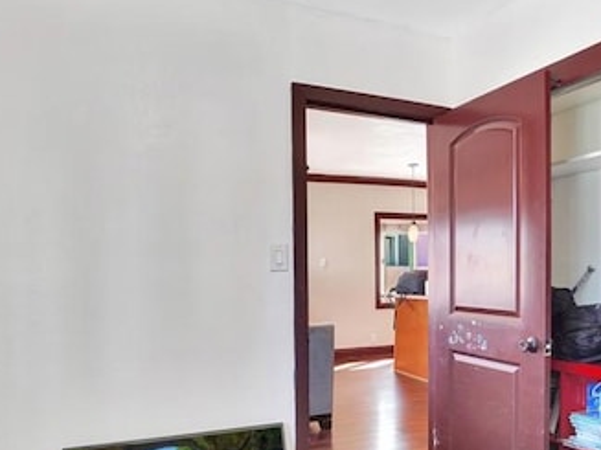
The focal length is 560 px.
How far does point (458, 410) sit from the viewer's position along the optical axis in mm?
2649

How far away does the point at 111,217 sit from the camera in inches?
93.8

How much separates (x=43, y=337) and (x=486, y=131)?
2085mm

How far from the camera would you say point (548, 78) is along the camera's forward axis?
2.29 metres

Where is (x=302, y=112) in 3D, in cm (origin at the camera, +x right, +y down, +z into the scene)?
(1, -52, 273)

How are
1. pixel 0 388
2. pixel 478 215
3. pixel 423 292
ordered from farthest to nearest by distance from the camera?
pixel 423 292
pixel 478 215
pixel 0 388

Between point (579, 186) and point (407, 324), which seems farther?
point (407, 324)

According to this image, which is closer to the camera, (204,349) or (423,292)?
(204,349)

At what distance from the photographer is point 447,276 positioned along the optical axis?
2.80m

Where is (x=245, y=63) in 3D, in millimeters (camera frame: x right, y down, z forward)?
(-244, -722, 2665)

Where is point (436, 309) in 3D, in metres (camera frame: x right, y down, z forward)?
(0.71, 0.44, 2.85)

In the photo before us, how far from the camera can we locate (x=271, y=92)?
8.82 feet

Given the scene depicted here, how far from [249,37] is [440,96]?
106 cm

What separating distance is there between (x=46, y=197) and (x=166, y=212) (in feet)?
1.51

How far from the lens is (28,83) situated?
233 cm

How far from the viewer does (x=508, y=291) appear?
2376 millimetres

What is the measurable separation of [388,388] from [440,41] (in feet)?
12.0

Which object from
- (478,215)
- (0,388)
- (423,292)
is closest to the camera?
(0,388)

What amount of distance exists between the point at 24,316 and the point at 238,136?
116 cm

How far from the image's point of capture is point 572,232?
2799mm

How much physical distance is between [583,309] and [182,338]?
1745 millimetres

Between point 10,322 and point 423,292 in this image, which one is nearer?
point 10,322

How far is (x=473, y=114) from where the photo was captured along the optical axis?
2.69m
